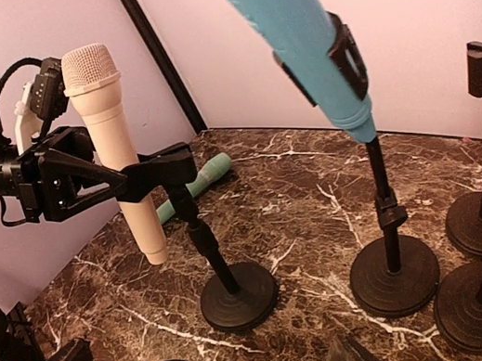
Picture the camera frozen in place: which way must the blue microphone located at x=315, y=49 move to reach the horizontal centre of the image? Left
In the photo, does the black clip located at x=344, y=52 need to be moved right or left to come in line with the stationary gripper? Left
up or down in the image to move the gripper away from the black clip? Down
